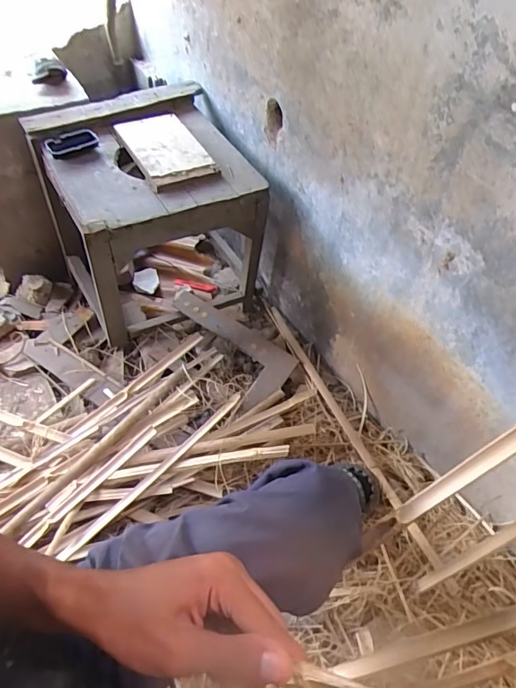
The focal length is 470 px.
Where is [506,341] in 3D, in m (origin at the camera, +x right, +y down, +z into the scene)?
(0.403, -0.003, 0.764)

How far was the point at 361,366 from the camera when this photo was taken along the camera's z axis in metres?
1.13

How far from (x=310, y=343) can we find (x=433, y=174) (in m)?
0.62

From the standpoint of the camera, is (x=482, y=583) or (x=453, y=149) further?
(x=482, y=583)

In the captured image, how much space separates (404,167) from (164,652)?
769mm

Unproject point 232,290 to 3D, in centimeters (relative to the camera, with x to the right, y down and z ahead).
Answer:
(-7.3, -15.8, 138.0)

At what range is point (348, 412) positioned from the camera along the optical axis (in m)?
1.19

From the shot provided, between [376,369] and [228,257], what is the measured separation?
1.996 feet

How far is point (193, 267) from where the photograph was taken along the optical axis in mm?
1454

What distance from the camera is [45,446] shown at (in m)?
1.03

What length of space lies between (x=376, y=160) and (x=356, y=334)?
16.23 inches

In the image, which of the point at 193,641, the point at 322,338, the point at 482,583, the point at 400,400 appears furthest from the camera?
the point at 322,338

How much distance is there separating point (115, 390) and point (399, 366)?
674 mm

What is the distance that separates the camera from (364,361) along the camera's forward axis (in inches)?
43.72

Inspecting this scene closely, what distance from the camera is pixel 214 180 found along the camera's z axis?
105.7 centimetres

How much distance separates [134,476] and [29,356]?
45.5 centimetres

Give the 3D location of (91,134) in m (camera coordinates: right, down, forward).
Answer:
(-0.380, -0.479, 1.073)

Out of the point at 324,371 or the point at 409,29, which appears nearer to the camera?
the point at 409,29

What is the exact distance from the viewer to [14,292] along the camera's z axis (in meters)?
1.34

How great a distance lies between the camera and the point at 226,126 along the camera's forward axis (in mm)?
1199

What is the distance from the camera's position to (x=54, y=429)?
3.526 feet

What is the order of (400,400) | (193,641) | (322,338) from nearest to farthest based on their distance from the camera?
(193,641) < (400,400) < (322,338)

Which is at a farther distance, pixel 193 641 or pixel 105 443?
pixel 105 443
